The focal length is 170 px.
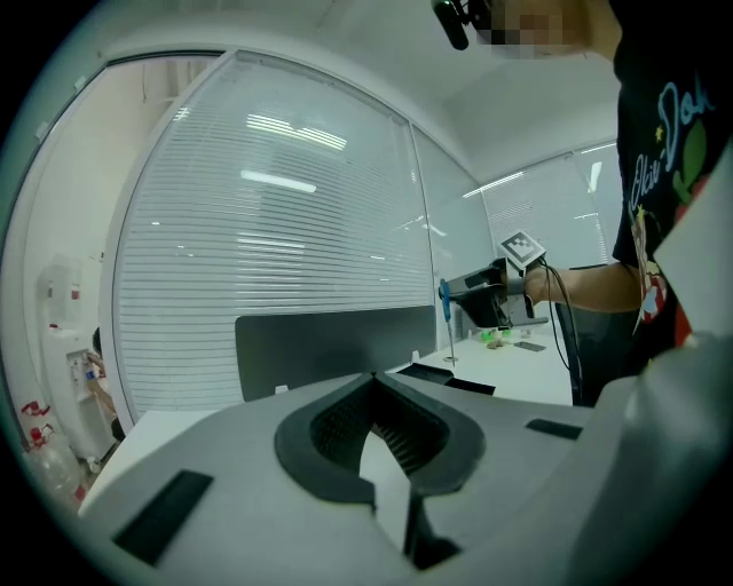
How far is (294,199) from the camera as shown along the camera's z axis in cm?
50.9

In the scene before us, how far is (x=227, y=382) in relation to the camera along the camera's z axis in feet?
1.13

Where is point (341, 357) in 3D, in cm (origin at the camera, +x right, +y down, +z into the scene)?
(-8.6, 21.4, 51.9)

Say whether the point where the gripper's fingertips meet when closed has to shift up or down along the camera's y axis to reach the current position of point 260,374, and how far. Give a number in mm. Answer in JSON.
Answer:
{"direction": "down", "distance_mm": 166}

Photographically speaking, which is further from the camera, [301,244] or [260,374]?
[301,244]

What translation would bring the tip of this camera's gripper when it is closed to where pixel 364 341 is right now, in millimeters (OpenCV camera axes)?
(-23, 123, 464)

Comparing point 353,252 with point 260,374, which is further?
point 353,252

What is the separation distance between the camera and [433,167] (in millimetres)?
1060

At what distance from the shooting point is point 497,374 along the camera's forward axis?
1.610 ft

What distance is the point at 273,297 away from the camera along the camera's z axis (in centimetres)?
45.1

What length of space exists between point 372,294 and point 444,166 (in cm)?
132.2

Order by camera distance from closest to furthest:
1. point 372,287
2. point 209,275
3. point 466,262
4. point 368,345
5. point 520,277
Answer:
1. point 520,277
2. point 209,275
3. point 368,345
4. point 372,287
5. point 466,262

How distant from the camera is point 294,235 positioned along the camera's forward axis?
50.4 centimetres

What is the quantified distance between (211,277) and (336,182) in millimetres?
542

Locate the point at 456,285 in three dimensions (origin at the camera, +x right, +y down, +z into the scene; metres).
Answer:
(0.154, -0.008, 0.285)

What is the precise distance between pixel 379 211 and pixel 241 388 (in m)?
0.81

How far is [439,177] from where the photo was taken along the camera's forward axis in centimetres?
108.7

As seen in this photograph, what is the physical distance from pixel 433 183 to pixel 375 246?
0.76 meters

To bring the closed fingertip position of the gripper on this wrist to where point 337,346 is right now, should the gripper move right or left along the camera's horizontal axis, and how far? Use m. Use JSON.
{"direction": "left", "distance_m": 0.106}

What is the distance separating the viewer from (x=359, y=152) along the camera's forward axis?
27.11 inches

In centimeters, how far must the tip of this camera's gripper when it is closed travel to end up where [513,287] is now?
24.9

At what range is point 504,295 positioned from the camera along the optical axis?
0.24 metres

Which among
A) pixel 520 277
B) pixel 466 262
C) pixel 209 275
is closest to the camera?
pixel 520 277

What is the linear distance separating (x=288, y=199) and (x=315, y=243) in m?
0.17

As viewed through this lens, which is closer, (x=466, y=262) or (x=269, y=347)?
(x=269, y=347)

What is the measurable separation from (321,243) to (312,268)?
0.309 feet

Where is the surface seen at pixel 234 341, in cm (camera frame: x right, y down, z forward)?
(-35.2, 13.5, 37.4)
